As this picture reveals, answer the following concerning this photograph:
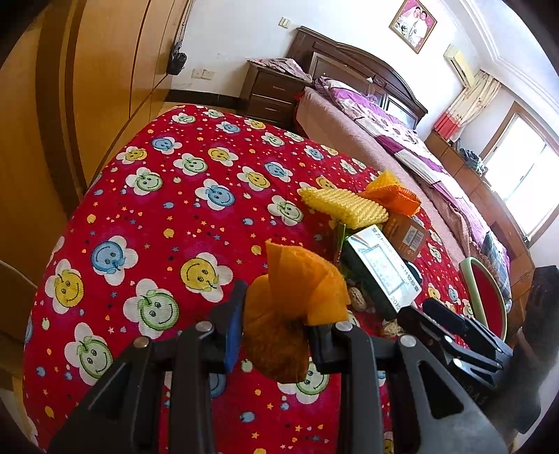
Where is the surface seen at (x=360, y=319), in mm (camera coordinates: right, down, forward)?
(73, 77, 168)

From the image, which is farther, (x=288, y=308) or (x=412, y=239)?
(x=412, y=239)

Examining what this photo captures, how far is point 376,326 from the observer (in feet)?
0.552

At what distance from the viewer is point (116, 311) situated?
10.3cm

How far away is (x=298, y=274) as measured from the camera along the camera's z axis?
0.258ft

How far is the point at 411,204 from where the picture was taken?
0.767ft

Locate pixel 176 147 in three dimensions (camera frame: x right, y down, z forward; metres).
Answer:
(-0.121, -0.101, 0.226)

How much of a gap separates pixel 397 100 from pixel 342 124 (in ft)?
5.334

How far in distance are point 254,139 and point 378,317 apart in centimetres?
28.2

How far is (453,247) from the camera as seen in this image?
63.9 cm

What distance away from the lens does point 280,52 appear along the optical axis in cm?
136.8

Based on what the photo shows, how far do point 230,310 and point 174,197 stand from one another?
13.8 centimetres

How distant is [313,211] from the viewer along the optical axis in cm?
24.0

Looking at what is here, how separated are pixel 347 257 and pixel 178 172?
0.187m

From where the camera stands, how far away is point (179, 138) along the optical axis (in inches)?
9.44

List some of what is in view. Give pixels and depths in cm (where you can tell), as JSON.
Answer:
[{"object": "orange net", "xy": [297, 297]}, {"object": "desk", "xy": [146, 139], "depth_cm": 21.5}]

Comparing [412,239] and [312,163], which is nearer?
[412,239]

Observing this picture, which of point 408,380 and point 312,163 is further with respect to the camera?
point 312,163
